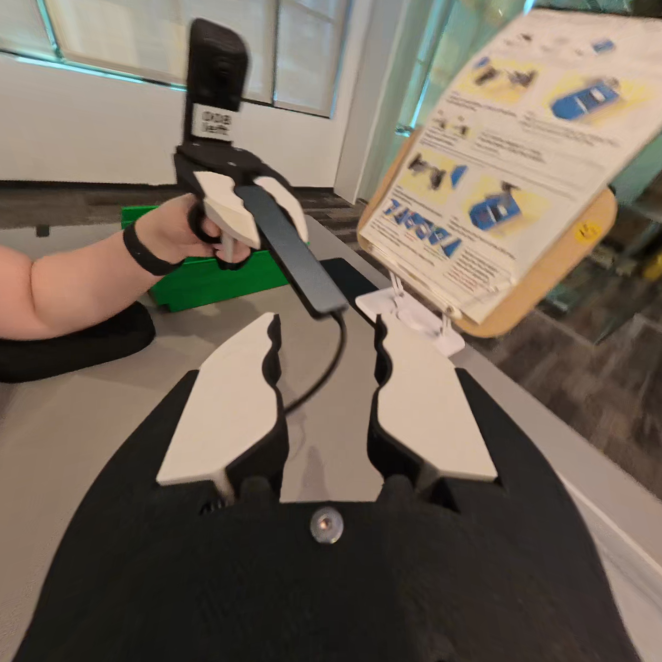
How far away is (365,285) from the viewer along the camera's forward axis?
70.0cm

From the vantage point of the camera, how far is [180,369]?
41.1 cm

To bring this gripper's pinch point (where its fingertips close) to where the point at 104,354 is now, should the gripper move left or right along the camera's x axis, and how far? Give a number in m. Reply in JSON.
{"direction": "left", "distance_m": 0.314}

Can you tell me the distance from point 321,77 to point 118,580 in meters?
3.757

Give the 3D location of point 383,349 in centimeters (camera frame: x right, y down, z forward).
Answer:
(1.9, 0.7, 10.2)

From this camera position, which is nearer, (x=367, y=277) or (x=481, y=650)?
(x=481, y=650)

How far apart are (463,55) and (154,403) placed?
5267 mm

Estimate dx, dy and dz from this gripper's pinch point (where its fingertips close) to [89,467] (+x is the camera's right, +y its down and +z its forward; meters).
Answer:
(-0.259, 0.153, 0.154)

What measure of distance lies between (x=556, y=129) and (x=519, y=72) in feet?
0.394

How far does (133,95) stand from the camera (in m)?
2.048

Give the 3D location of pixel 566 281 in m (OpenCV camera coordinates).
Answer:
(2.713, -0.574, 3.202)

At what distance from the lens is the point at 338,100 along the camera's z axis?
2.959 metres

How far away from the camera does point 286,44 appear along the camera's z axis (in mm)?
2452

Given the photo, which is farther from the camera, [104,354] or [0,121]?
[0,121]

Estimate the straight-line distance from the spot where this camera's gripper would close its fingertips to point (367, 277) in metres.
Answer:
0.610

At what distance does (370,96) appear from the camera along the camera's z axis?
2861mm

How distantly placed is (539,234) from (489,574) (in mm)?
446

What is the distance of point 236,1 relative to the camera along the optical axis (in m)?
2.105

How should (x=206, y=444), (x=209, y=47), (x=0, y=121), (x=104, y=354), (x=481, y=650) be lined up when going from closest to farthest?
(x=481, y=650)
(x=206, y=444)
(x=209, y=47)
(x=104, y=354)
(x=0, y=121)

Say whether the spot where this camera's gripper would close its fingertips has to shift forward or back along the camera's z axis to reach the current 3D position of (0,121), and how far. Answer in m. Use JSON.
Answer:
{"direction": "forward", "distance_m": 1.630}

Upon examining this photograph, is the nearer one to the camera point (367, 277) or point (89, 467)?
point (89, 467)

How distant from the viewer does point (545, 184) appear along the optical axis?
366 millimetres

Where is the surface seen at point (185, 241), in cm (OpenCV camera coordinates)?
(-15.7, -9.6, 29.9)

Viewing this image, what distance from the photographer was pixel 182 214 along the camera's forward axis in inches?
10.80

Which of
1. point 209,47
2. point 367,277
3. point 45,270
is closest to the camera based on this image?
point 209,47

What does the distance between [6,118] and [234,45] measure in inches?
110.04

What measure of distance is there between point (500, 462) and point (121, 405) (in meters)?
0.426
